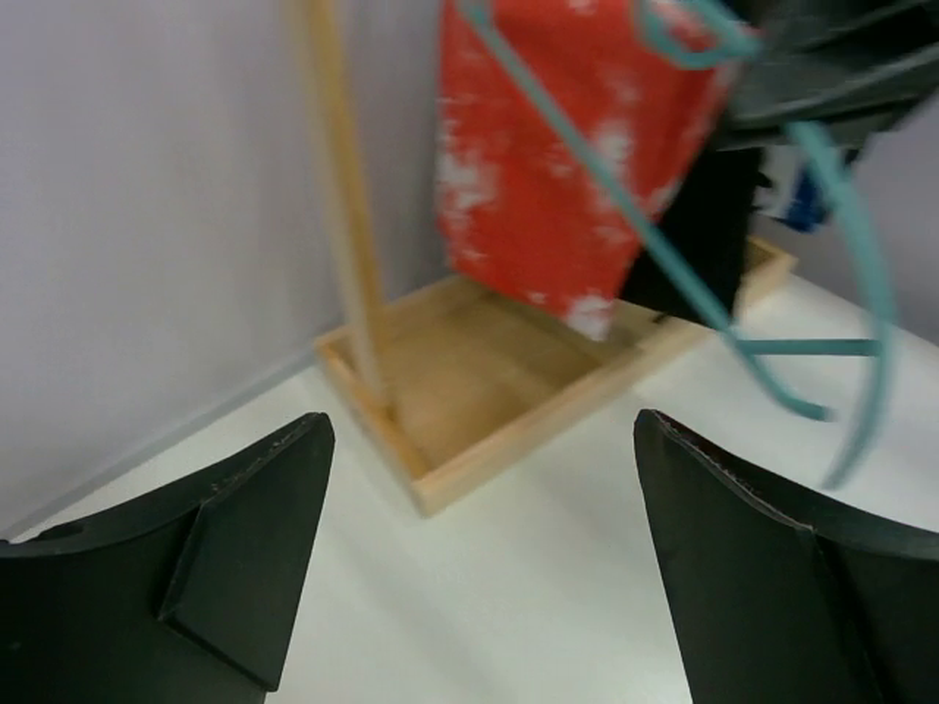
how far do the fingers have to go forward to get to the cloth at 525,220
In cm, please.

It's 33.2 centimeters.

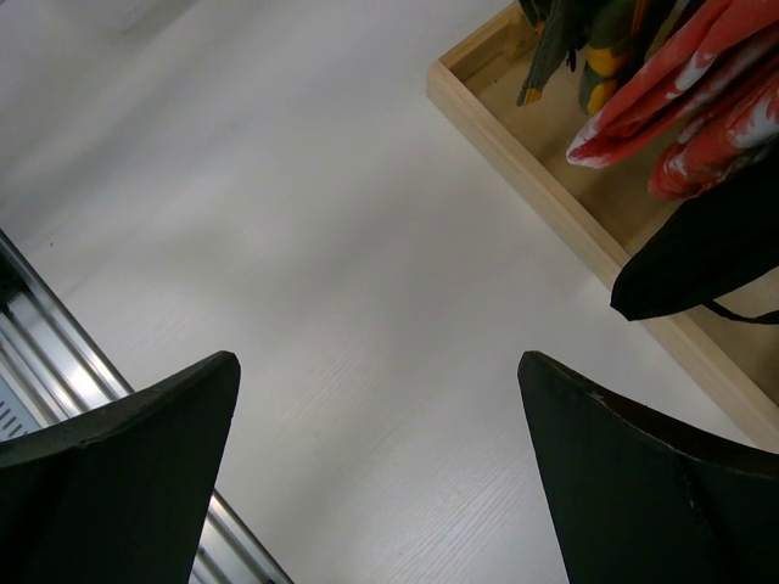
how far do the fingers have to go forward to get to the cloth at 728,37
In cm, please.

It's 13.5 centimeters.

